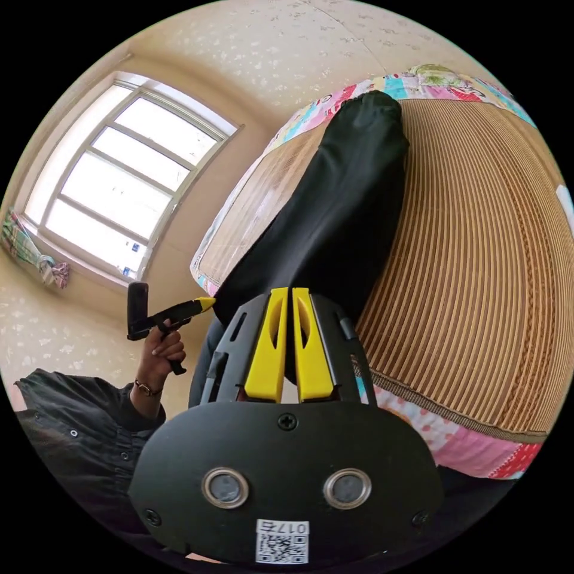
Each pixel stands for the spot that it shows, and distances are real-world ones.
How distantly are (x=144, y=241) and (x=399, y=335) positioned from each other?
1.70 metres

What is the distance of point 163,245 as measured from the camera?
1.16m

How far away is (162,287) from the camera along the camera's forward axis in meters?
1.24

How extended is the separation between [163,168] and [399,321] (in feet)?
6.07

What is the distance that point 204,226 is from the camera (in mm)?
1305

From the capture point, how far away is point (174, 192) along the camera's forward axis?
1119mm

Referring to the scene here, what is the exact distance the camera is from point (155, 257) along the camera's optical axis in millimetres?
1144

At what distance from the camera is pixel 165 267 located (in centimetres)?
121.7

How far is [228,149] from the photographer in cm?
113.4

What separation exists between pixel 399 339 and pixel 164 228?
5.304 ft

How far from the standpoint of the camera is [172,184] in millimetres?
1096

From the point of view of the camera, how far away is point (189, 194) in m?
1.13

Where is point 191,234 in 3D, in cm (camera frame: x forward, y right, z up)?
(126.4, -82.5, 50.9)

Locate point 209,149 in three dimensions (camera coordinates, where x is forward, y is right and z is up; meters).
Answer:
(1.143, -0.736, 1.360)

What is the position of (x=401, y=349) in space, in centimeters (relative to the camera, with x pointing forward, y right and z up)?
(14.1, 11.6, -5.7)

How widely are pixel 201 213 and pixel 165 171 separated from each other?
21.79 inches
